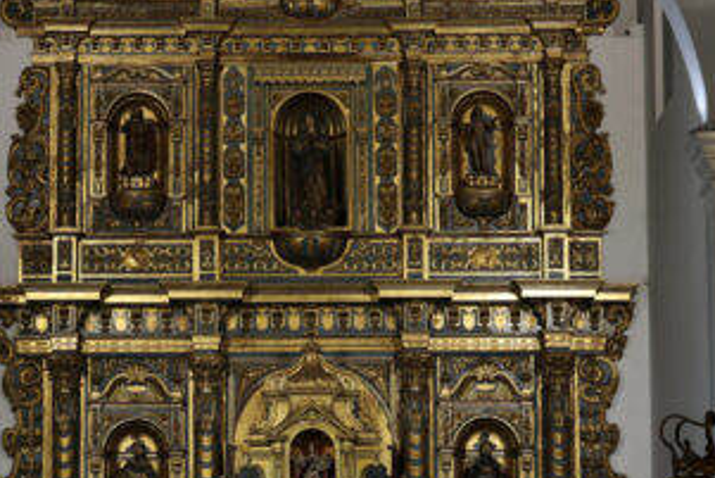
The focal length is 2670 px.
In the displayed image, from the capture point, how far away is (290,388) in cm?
2256

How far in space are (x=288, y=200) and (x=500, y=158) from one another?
1.87 m

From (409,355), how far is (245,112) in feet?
8.44

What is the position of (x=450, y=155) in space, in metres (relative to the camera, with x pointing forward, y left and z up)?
(23.14, -0.80, 0.72)

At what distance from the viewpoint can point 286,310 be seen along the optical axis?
75.1 feet

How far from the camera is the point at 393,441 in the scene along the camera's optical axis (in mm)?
22659

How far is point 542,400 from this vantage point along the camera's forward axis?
74.7 ft

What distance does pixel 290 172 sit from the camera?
23176 millimetres

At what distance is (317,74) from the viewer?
76.1 ft

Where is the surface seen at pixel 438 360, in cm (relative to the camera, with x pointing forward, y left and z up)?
(2285, -69, -104)

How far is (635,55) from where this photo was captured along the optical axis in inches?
922

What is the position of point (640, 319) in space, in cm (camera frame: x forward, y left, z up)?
(2292, -242, -69)

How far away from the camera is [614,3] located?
23.2 meters

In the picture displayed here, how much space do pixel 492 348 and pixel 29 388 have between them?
3.99 metres

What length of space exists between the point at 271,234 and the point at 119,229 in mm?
1328

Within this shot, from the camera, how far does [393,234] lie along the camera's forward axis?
2298 cm

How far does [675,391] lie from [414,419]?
7.31 feet

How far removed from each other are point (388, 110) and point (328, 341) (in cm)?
207
